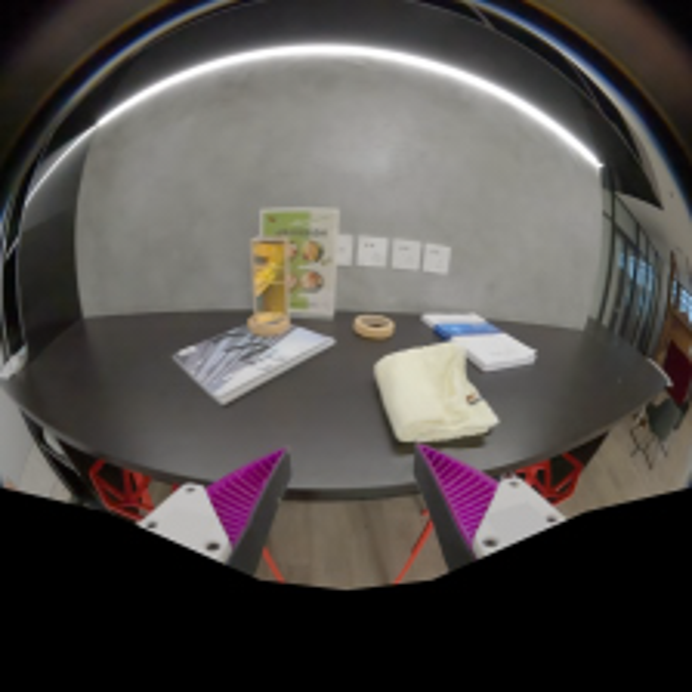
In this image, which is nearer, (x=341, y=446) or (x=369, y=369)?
(x=341, y=446)

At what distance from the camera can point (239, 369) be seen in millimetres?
489

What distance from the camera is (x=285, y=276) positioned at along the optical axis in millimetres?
609

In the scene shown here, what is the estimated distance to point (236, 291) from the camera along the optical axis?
2.541 ft

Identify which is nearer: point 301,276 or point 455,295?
point 301,276

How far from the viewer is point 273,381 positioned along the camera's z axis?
478 millimetres

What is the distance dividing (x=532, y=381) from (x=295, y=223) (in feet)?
2.352

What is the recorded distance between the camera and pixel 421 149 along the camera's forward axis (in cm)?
63.4

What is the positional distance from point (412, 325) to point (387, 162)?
497 mm

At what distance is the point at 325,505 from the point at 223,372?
1.075 meters

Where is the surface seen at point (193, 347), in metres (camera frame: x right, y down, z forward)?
(-0.351, 0.005, 0.548)

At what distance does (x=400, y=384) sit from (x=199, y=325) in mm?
577

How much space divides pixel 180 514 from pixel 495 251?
39.06 inches

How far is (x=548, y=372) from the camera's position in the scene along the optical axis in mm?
557

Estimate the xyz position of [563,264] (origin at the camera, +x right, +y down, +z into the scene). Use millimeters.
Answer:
(915, -342, 814)

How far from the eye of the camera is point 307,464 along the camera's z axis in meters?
0.317

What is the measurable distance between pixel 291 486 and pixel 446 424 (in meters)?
0.232

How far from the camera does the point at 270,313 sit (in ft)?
2.046

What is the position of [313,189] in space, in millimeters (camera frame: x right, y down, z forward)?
(-93, -438, 670)

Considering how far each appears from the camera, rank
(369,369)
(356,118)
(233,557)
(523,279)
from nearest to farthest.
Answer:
1. (233,557)
2. (369,369)
3. (356,118)
4. (523,279)

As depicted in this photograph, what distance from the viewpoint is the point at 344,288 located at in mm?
803

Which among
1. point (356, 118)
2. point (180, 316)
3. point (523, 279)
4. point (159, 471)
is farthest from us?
point (523, 279)

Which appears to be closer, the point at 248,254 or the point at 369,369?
the point at 369,369
